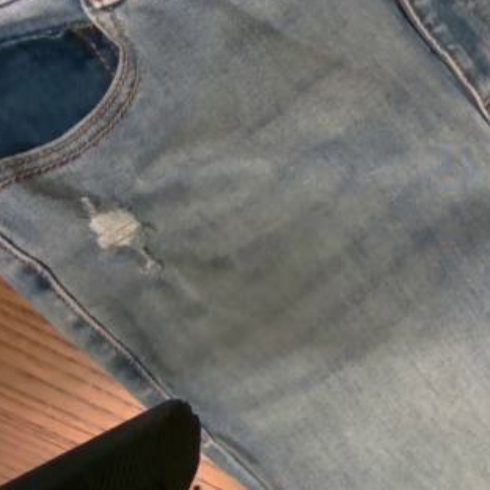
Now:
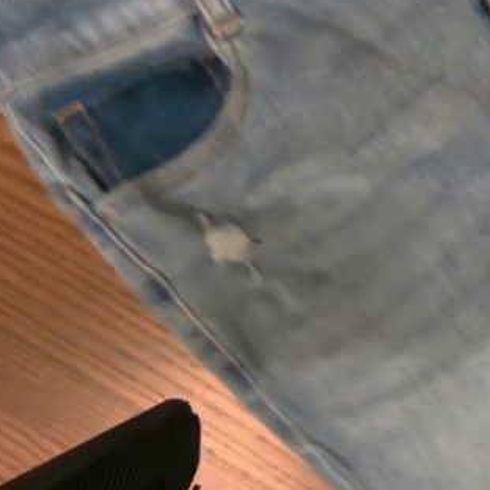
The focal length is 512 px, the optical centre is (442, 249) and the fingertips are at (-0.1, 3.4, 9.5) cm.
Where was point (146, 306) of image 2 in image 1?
[24, 297]
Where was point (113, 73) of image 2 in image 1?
out of view
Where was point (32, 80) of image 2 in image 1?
out of view
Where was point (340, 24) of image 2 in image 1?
[234, 1]
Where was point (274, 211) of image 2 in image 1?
[166, 194]
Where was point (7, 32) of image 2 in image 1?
out of view
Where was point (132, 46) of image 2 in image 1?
out of view
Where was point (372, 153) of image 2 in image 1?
[272, 136]
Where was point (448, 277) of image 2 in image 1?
[355, 262]
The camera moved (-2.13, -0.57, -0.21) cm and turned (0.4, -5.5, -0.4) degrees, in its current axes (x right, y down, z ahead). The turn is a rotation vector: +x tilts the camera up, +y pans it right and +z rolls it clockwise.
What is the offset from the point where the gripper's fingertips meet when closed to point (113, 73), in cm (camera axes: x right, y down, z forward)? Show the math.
In image 1: out of view, so can't triangulate
Depth ≈ 22.3 cm
Right of the camera ≈ -14.5 cm
Down from the camera ≈ -7.8 cm
Offset = (right, down, depth) - fingertips = (-14.5, -7.8, 22.3) - (-0.1, 3.4, 9.5) = (-14.4, -11.2, 12.8) cm
Between the fingers? no
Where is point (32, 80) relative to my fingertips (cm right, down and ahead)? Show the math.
In image 1: out of view, so can't triangulate
Depth ≈ 22.1 cm
Right of the camera ≈ -18.0 cm
Down from the camera ≈ -7.4 cm
Offset = (right, down, depth) - fingertips = (-18.0, -7.4, 22.1) - (-0.1, 3.4, 9.5) = (-17.9, -10.8, 12.6) cm
Between the fingers? no
